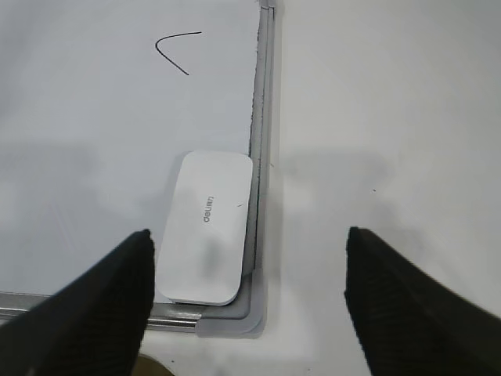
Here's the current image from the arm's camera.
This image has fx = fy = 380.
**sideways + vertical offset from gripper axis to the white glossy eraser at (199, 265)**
left 33 millimetres, down 101 millimetres

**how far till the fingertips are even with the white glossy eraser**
roughly 125 millimetres

